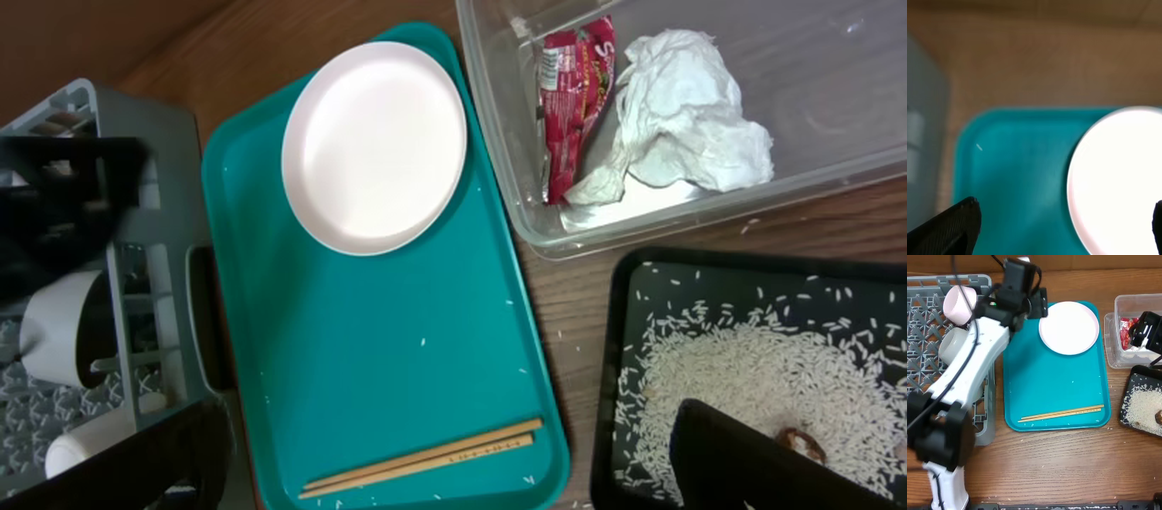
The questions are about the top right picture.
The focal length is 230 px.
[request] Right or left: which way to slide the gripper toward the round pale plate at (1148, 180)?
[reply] Right
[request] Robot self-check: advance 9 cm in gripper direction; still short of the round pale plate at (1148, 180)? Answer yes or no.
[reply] Yes
